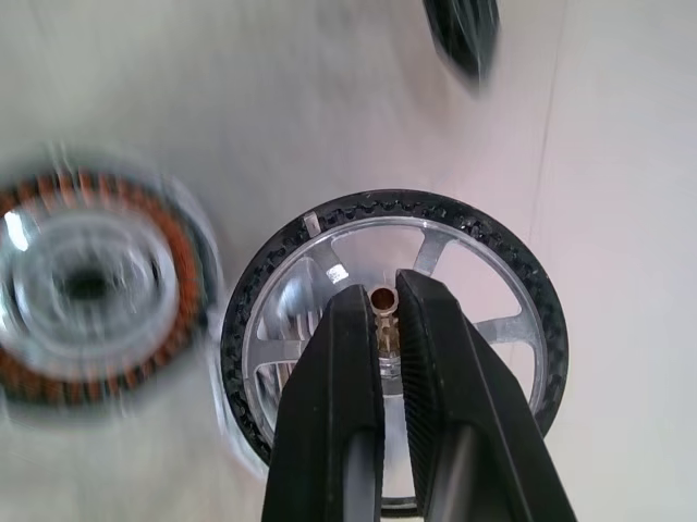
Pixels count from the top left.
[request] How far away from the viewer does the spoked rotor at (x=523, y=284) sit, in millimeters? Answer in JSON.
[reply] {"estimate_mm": 104}
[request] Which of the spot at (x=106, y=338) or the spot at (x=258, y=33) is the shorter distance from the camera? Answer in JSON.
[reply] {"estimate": "spot at (x=106, y=338)"}
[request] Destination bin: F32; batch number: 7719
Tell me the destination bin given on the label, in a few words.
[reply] Bin F32
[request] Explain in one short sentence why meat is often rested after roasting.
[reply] Resting helps the meat hold on to its juices when it is cut.
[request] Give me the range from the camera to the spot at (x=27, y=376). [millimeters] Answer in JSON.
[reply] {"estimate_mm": 146}
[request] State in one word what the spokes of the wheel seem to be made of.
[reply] Metal
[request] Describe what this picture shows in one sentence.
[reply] Two black gripper fingers reach over a silvery spoked wheel with a black rim, beside a blurred round part with a ring of reddish-orange segments, on a pale surface.
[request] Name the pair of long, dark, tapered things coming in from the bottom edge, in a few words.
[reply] Black gripper fingers
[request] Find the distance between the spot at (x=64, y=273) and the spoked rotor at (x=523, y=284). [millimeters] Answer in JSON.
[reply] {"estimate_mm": 150}
